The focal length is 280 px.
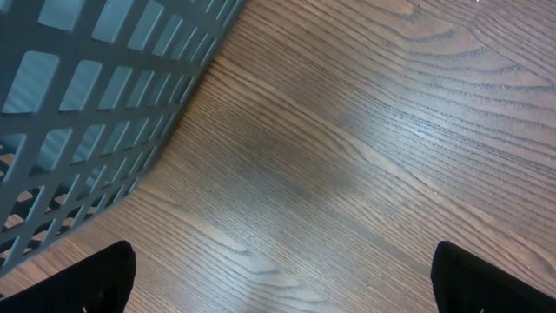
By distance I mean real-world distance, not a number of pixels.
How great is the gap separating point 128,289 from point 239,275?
0.239 metres

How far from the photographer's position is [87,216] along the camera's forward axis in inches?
9.45

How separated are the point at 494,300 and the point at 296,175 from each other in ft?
0.732

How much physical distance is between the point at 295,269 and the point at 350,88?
19.5 cm

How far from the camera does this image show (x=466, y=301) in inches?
2.92

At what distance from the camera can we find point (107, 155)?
0.206m

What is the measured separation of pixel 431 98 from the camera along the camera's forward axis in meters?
0.254

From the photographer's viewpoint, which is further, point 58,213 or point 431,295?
point 58,213

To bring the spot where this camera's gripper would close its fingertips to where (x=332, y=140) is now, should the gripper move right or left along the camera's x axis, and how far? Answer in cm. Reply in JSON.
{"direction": "right", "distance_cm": 5.3}

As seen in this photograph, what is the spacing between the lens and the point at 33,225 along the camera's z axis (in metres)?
0.168

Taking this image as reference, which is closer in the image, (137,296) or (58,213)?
(58,213)

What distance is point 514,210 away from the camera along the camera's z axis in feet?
0.843

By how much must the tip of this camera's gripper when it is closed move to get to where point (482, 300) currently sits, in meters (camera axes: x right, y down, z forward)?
(0.051, 0.001, -0.027)

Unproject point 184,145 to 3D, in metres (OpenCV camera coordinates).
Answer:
(-0.100, -0.013, 0.299)

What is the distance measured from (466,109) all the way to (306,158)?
0.150 meters

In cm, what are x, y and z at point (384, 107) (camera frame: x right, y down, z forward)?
(9.8, -4.6, 26.1)

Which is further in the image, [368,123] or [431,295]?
[368,123]

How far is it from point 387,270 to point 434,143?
135 millimetres

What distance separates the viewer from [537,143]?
0.804 feet

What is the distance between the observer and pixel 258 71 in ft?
0.901

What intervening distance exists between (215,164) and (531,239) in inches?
12.21

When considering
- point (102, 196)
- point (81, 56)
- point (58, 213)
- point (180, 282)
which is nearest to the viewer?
point (81, 56)

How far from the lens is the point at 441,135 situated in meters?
0.257

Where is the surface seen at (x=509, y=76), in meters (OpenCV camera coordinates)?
(0.199, -0.069, 0.241)

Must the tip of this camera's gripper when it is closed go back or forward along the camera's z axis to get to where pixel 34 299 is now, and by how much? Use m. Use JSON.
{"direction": "back", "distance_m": 0.035}

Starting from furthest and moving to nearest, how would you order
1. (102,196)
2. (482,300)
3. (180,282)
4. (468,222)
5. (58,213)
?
(180,282)
(468,222)
(102,196)
(58,213)
(482,300)

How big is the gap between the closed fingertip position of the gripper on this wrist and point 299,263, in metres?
0.220
